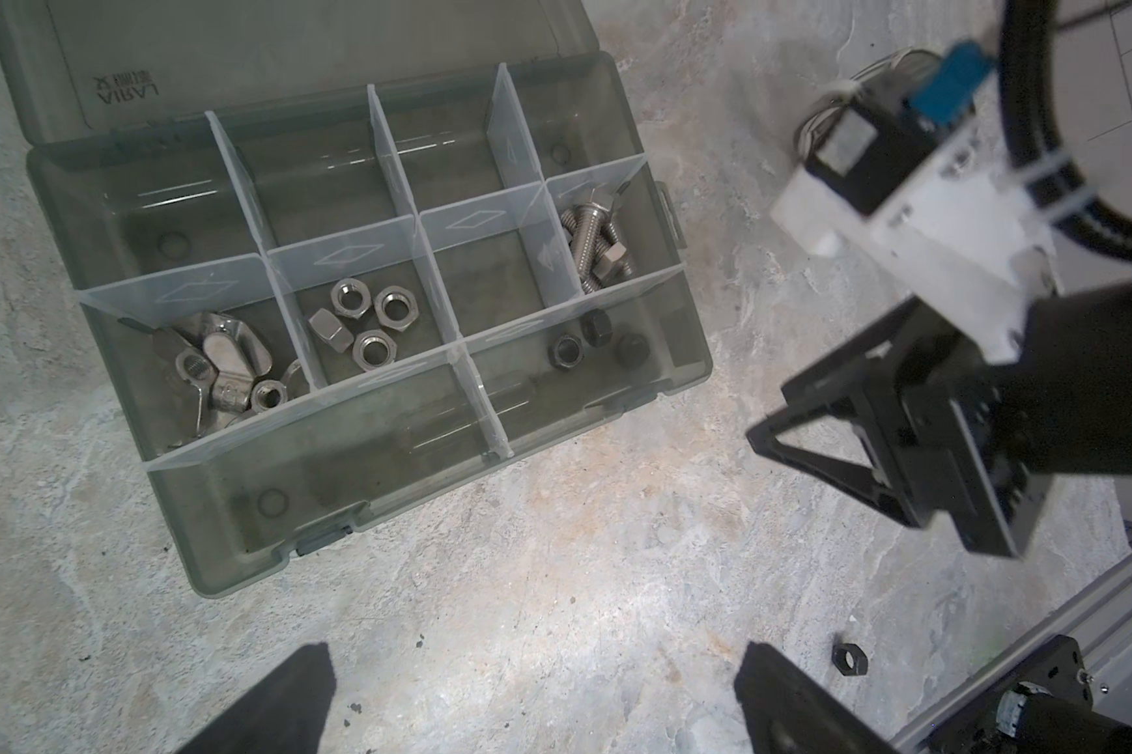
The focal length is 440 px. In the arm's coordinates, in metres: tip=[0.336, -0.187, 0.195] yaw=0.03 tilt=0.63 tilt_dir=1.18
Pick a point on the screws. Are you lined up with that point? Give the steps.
Screws: pixel (593, 241)
Going straight down, the gripper lands at: (445, 533)
Gap right in the picture ~ 0.084 m
Gap up in the picture ~ 0.169 m
Picture right, in the arm's axes = (cos(yaw), sin(yaw)) = (cos(0.03), sin(0.03)) = (1.000, 0.030)
Picture up, in the arm's axes = (-sin(yaw), cos(yaw)) = (-0.030, 1.000)
Move = gap right * picture right + gap up * picture up = 0.084 * (1.000, 0.030) + 0.169 * (-0.030, 1.000) = (0.079, 0.172) m
New position = tip + move = (0.336, -0.187) + (0.079, 0.172) = (0.415, -0.015) m
Length of the move = sqrt(0.079**2 + 0.172**2) = 0.189 m
Lined up (within 0.02 m)? 0.189 >= 0.02, so no
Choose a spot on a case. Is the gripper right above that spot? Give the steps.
Case: pixel (204, 576)
Going straight down, the gripper lands at: (445, 533)
Gap right in the picture ~ -0.111 m
Gap up in the picture ~ -0.007 m
Picture right, in the arm's axes = (cos(yaw), sin(yaw)) = (cos(0.03), sin(0.03)) = (1.000, 0.030)
Picture up, in the arm's axes = (-sin(yaw), cos(yaw)) = (-0.030, 1.000)
Move = gap right * picture right + gap up * picture up = -0.111 * (1.000, 0.030) + (-0.007) * (-0.030, 1.000) = (-0.111, -0.010) m
New position = tip + move = (0.336, -0.187) + (-0.111, -0.010) = (0.225, -0.197) m
Length of the move = sqrt((-0.111)**2 + (-0.010)**2) = 0.111 m
Lined up (within 0.02 m)? 0.111 >= 0.02, so no
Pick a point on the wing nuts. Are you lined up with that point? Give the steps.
Wing nuts: pixel (224, 366)
Going straight down, the gripper lands at: (445, 533)
Gap right in the picture ~ -0.115 m
Gap up in the picture ~ 0.088 m
Picture right, in the arm's axes = (cos(yaw), sin(yaw)) = (cos(0.03), sin(0.03)) = (1.000, 0.030)
Picture up, in the arm's axes = (-sin(yaw), cos(yaw)) = (-0.030, 1.000)
Move = gap right * picture right + gap up * picture up = -0.115 * (1.000, 0.030) + 0.088 * (-0.030, 1.000) = (-0.118, 0.085) m
New position = tip + move = (0.336, -0.187) + (-0.118, 0.085) = (0.218, -0.102) m
Length of the move = sqrt((-0.118)**2 + 0.085**2) = 0.145 m
Lined up (within 0.02 m)? 0.145 >= 0.02, so no
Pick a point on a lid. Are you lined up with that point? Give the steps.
Lid: pixel (305, 49)
Going straight down, the gripper lands at: (445, 533)
Gap right in the picture ~ -0.088 m
Gap up in the picture ~ 0.274 m
Picture right, in the arm's axes = (cos(yaw), sin(yaw)) = (cos(0.03), sin(0.03)) = (1.000, 0.030)
Picture up, in the arm's axes = (-sin(yaw), cos(yaw)) = (-0.030, 1.000)
Move = gap right * picture right + gap up * picture up = -0.088 * (1.000, 0.030) + 0.274 * (-0.030, 1.000) = (-0.096, 0.271) m
New position = tip + move = (0.336, -0.187) + (-0.096, 0.271) = (0.240, 0.084) m
Length of the move = sqrt((-0.096)**2 + 0.271**2) = 0.288 m
Lined up (within 0.02 m)? 0.288 >= 0.02, so no
